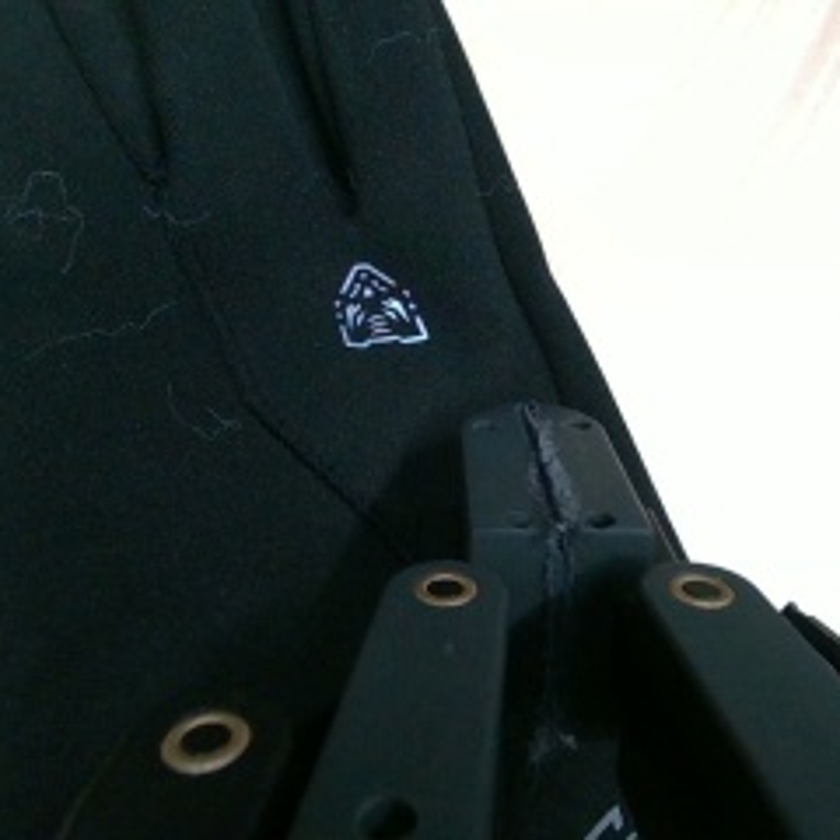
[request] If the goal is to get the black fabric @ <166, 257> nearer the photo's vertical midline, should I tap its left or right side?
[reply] left
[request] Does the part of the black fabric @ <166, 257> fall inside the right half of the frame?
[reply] no
